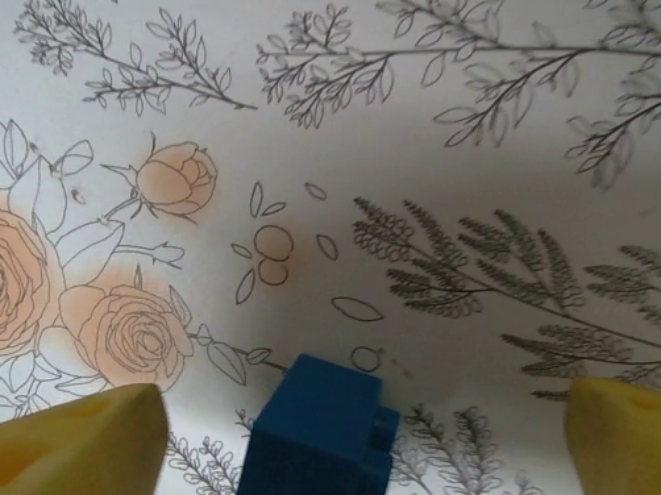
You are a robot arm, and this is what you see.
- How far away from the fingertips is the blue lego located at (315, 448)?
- about 1.3 cm
